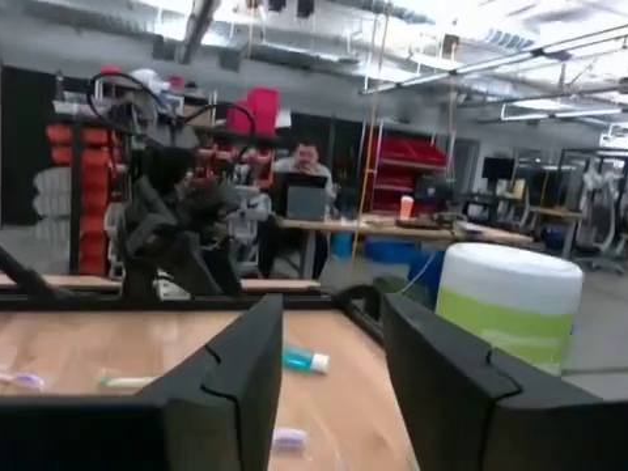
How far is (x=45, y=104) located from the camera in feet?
12.301

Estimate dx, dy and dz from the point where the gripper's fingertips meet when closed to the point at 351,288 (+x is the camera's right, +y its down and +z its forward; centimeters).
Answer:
(6.5, 8.2, 70.4)

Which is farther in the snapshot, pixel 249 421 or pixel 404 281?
pixel 404 281

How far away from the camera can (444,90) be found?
5390 millimetres

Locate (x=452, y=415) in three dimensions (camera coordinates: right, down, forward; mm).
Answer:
(23, 30, 71)

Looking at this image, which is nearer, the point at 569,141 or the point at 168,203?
the point at 168,203

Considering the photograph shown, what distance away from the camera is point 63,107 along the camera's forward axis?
2.351m

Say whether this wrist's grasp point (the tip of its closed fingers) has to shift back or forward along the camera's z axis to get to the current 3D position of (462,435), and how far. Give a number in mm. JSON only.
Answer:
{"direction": "back", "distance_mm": 42}

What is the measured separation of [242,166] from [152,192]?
181.6 centimetres

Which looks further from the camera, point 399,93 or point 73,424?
point 399,93

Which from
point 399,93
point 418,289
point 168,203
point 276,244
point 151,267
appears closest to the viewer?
point 168,203

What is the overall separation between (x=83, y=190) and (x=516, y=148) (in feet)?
16.670

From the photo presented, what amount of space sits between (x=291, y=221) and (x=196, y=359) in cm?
232.7

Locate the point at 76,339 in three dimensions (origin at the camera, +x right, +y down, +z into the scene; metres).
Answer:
(-0.324, 0.142, 0.555)

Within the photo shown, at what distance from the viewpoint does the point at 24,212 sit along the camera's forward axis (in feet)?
12.458

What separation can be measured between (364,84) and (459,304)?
5.246m

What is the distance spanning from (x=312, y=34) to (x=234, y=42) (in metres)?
0.876

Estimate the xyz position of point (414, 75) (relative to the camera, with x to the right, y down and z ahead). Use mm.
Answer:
(1219, -1967, 5249)

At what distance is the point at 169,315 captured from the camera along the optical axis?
2.223 feet

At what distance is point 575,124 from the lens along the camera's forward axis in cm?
552.7

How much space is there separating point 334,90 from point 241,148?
3.158 metres

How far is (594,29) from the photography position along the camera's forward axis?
429.5 centimetres

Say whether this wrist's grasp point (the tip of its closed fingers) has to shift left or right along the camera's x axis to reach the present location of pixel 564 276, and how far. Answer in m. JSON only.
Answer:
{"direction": "right", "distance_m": 0.183}

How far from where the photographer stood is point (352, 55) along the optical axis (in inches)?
191.84

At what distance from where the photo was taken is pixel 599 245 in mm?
5453

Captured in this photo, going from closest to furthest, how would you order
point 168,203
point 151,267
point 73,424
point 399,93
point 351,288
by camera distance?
point 73,424 < point 168,203 < point 151,267 < point 351,288 < point 399,93

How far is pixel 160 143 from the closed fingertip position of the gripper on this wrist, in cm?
44.5
